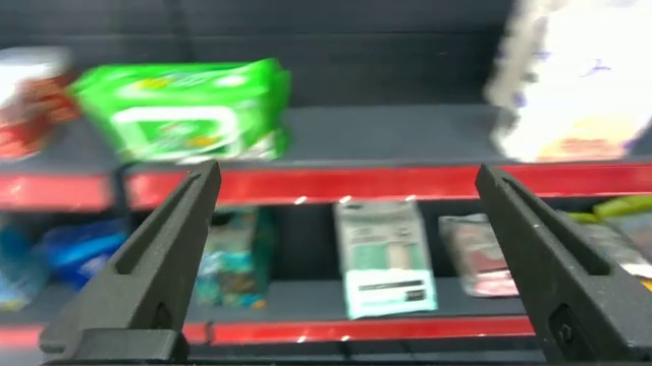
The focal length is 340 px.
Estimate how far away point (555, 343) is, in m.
0.084
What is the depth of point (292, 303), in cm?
66.9
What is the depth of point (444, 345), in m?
0.933
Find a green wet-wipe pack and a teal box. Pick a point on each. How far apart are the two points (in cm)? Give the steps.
Green wet-wipe pack: at (181, 113), depth ≈ 33.0 cm
Teal box: at (231, 284), depth ≈ 60.3 cm
Difference in the image plane ≈ 24.9 cm
Depth difference = 60.3 - 33.0 = 27.3 cm
Total distance = √(difference in the image plane² + depth difference²) = √(24.9² + 27.3²) = 36.9 cm
